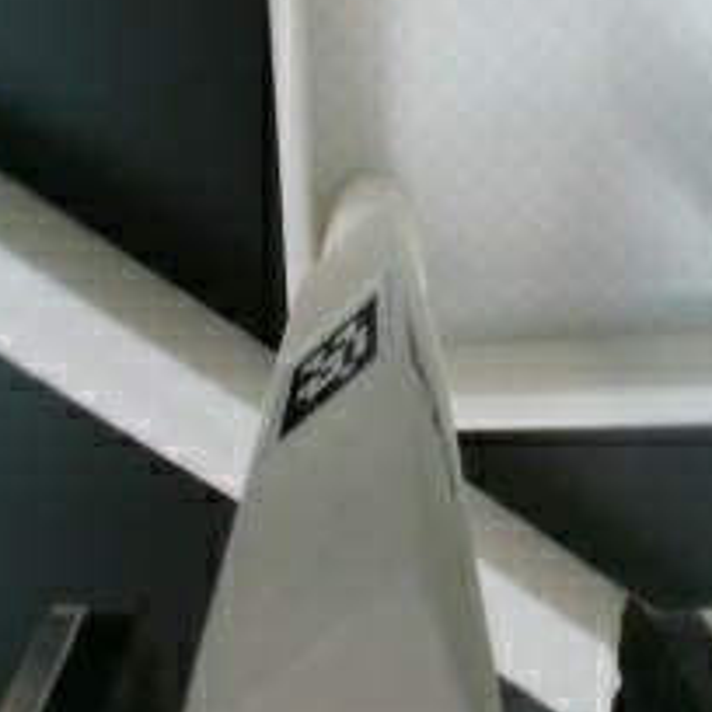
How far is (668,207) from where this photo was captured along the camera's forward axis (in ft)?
0.609

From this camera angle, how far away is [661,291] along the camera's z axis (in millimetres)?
192

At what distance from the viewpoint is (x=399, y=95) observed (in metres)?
0.181

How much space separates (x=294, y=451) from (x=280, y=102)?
8.5cm

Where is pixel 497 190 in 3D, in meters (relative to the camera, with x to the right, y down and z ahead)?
(0.048, -0.031, 0.186)

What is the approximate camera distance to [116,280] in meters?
0.183

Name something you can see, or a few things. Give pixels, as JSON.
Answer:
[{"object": "tagged leg", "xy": [357, 462]}]

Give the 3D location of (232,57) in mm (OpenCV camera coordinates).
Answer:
(-41, -55, 182)

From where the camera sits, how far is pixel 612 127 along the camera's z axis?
7.12 inches

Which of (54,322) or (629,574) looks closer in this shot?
(54,322)

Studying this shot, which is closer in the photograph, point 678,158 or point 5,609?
point 678,158

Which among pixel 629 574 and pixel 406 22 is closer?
pixel 406 22

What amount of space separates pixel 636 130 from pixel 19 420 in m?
0.231

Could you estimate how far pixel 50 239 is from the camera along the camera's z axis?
0.181 m

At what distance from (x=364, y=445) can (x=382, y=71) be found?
0.110 meters

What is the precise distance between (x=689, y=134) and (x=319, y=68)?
12.1cm

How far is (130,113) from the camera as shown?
18.7cm

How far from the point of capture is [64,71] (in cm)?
18.5
